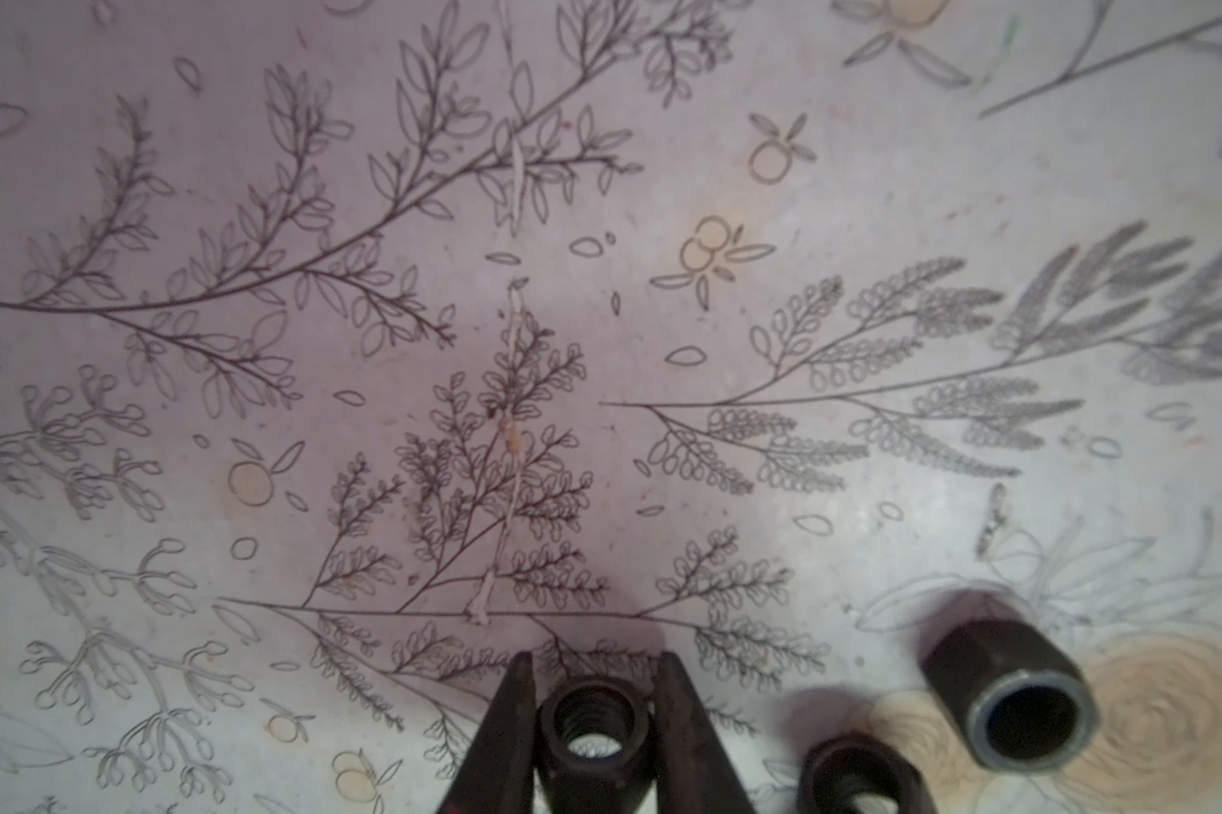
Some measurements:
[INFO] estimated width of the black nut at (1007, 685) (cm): 2
